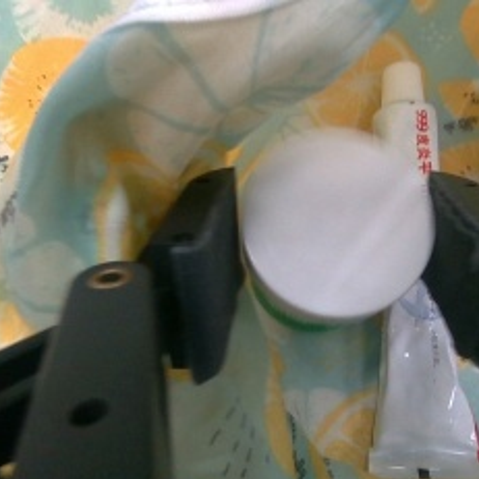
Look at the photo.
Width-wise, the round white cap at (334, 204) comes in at 3.5 cm.
